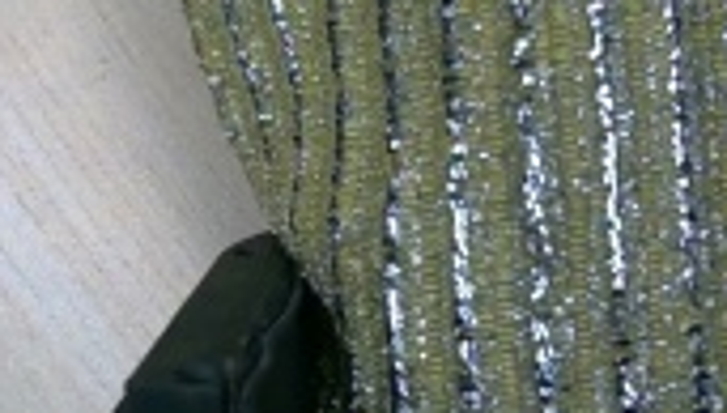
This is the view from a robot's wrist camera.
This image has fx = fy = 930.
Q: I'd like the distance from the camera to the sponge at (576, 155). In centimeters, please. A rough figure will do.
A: 7
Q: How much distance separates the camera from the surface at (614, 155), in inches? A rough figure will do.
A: 3
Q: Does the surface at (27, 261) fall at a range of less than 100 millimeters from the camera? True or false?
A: false
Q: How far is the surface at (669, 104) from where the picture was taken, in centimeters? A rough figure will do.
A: 7
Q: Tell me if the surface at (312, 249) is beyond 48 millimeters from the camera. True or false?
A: true
